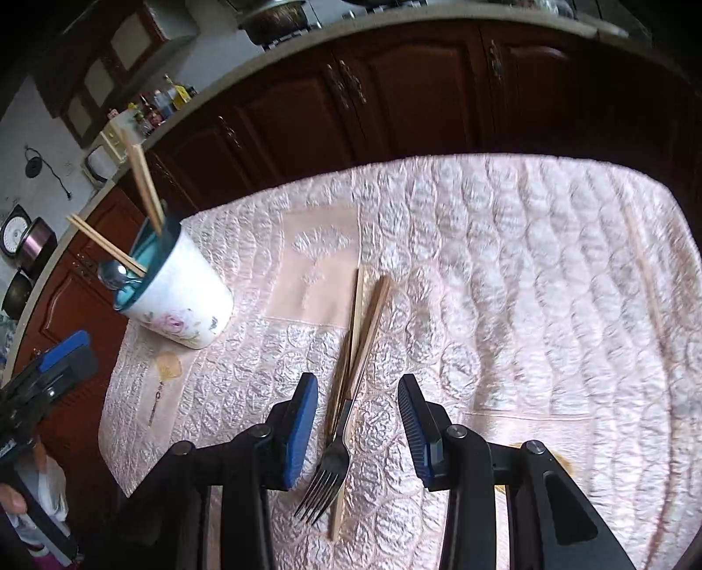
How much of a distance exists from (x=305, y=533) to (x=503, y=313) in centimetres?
22.5

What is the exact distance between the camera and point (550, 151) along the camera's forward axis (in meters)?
0.571

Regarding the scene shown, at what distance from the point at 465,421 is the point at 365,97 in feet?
2.606

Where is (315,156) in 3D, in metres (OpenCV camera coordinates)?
(-0.133, -0.504, 0.782)

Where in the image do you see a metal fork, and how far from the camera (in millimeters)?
(327, 478), 161 millimeters

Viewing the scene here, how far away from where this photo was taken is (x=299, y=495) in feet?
0.532

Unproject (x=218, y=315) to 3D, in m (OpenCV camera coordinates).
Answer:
(-0.155, 0.007, 0.277)

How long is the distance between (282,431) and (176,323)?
0.223 m

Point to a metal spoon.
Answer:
(112, 273)

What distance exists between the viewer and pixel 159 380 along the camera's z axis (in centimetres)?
27.5

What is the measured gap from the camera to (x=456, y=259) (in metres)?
0.224

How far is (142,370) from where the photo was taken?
0.295 m

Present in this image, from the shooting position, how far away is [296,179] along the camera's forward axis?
87.5 centimetres

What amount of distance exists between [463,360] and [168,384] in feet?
1.073

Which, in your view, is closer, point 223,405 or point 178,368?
point 223,405

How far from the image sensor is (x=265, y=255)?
1.027 ft

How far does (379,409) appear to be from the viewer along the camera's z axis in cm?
18.3

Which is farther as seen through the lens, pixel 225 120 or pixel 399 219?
pixel 225 120

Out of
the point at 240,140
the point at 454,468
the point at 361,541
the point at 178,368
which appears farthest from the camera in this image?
the point at 240,140
